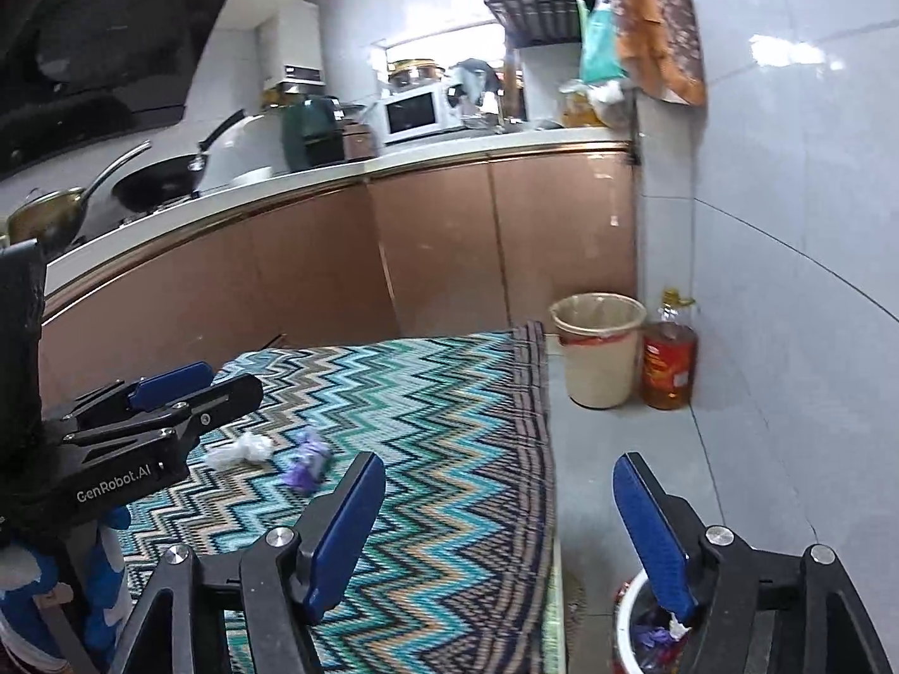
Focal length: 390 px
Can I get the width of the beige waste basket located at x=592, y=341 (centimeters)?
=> 21.8 centimeters
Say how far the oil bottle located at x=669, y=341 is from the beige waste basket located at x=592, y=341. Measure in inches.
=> 8.8 inches
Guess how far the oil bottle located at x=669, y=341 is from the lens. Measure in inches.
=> 39.7 inches
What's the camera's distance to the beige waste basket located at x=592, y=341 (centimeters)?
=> 102.2 centimeters
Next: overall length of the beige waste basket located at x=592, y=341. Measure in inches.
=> 14.1 inches
